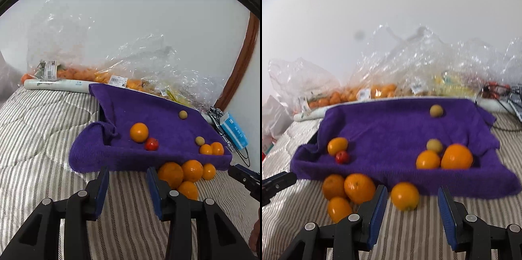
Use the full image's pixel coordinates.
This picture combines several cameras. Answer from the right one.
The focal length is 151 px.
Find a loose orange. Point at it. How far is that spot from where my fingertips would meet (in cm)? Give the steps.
Where the fingertips would meet: pixel (414, 193), depth ≈ 12.9 cm
Loose orange: pixel (405, 196), depth ≈ 16.5 cm
Forward = object depth − fingertip depth = 16.5 − 12.9 = 3.6 cm
Right of the fingertips ≈ -1.0 cm
Down from the fingertips ≈ 1.4 cm
Straight-line distance = √(forward² + right² + down²) = √(3.6² + (-1.0)² + 1.4²) = 4.0 cm
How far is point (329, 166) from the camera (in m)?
0.194
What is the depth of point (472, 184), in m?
0.170
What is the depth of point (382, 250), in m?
0.141
